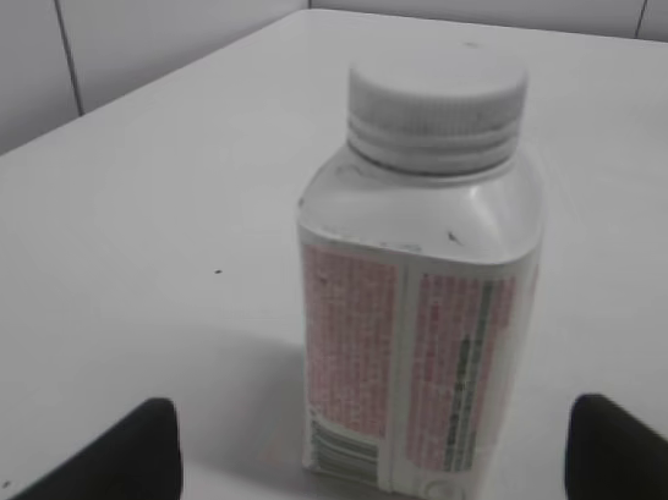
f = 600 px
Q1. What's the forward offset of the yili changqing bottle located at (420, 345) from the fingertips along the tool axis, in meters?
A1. Around 0.037 m to go.

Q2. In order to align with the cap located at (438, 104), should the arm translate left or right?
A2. The cap located at (438, 104)? right.

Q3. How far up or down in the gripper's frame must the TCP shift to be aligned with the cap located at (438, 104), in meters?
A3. The gripper should go 0.061 m up.

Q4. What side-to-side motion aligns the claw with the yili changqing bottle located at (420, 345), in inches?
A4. About 0.5 in right, I think.

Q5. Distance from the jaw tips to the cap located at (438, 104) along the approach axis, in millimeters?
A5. 40 mm ahead.

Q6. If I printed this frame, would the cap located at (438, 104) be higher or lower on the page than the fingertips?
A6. In the frame, the cap located at (438, 104) appears higher than the fingertips.

